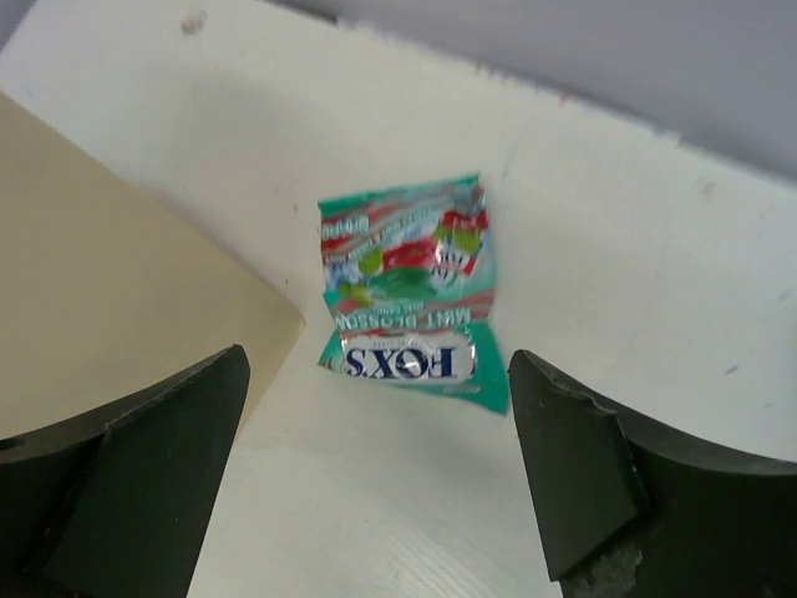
Can you tell how far the teal-green pouch located at (x=407, y=258) is from the camera?
13.6 inches

Does the teal-green pouch located at (x=407, y=258) have a width larger than 2.2 inches? (Y/N)
Y

